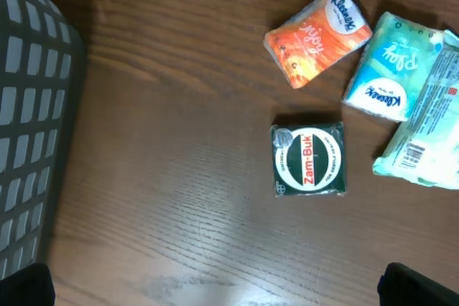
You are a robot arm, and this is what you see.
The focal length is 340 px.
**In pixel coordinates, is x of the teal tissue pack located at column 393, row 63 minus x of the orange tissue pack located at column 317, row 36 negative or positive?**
Positive

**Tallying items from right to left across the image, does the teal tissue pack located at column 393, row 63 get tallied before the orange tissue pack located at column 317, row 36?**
Yes

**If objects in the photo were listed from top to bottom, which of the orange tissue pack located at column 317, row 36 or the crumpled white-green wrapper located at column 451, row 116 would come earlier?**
The orange tissue pack

